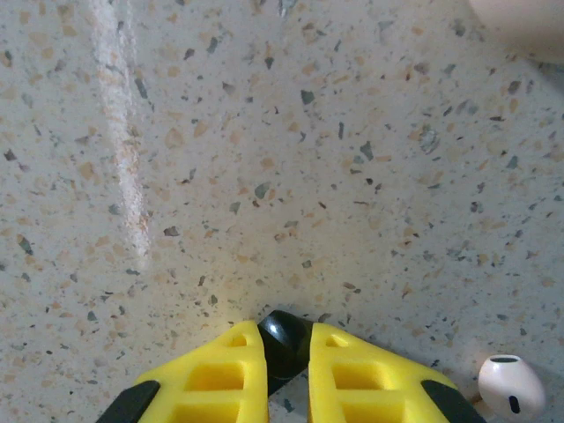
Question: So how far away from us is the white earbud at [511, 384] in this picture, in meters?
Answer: around 0.089 meters

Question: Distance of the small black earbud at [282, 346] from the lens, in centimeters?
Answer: around 8.4 centimeters

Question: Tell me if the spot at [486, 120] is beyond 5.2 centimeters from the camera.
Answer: yes

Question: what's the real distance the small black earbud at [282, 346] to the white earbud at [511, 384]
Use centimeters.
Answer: around 6.1 centimeters

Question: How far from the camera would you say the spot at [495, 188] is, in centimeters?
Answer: around 8.0 centimeters

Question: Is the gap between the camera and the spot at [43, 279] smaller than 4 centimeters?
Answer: no

